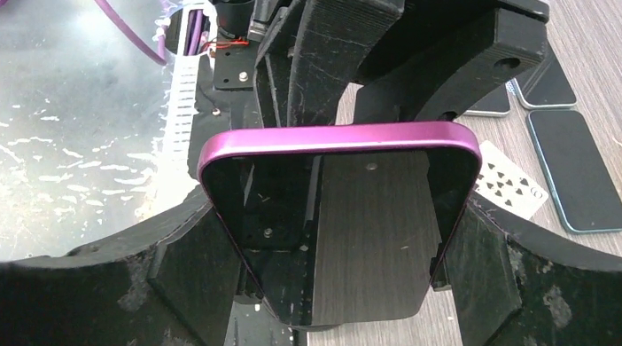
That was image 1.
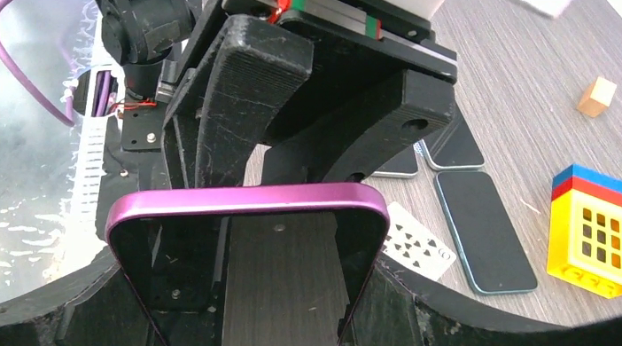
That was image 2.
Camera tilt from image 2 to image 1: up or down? down
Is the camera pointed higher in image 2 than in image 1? yes
